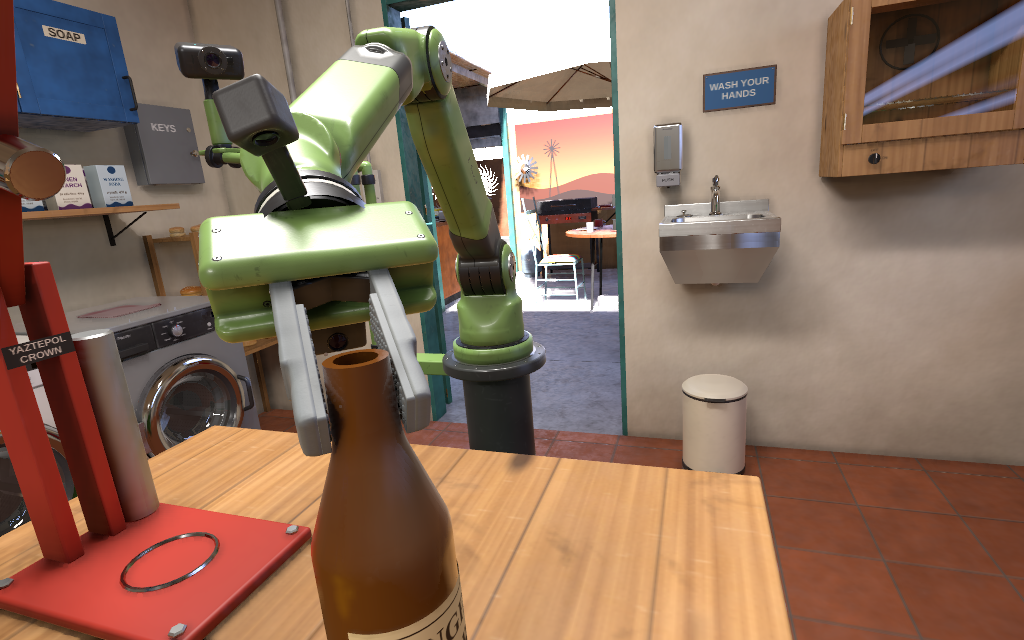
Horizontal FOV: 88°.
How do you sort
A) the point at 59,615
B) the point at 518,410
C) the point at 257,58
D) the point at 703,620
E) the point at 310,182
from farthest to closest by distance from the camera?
the point at 257,58 > the point at 518,410 > the point at 59,615 > the point at 703,620 > the point at 310,182

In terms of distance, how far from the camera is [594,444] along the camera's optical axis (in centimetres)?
249.6

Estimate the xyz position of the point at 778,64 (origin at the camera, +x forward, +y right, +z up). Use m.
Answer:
(1.980, 0.997, 0.956)

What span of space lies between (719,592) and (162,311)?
2.22 m

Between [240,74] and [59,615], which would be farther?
[240,74]

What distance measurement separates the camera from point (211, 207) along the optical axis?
2.88 meters

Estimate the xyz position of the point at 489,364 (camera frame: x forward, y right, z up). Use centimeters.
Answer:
(80.4, -3.4, -6.8)

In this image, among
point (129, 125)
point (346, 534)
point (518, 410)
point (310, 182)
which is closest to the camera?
point (346, 534)

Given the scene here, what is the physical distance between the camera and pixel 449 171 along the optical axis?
64.2 cm

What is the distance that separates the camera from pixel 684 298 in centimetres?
230.5

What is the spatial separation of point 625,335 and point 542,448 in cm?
65.8

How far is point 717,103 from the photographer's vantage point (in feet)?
6.79

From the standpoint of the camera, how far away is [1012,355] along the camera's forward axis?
197.5 cm

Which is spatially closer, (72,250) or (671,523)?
(671,523)

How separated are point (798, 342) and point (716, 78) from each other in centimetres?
111.4

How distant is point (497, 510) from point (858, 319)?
6.989ft

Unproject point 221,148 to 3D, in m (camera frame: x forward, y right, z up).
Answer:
(0.903, -0.496, 0.293)

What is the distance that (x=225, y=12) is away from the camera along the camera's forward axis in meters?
2.67

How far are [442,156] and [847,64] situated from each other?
1648 mm

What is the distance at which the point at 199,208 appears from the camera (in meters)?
2.81

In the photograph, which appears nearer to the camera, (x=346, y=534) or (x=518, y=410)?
(x=346, y=534)

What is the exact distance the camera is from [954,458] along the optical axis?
2124mm

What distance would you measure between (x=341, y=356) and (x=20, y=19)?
2.48 m
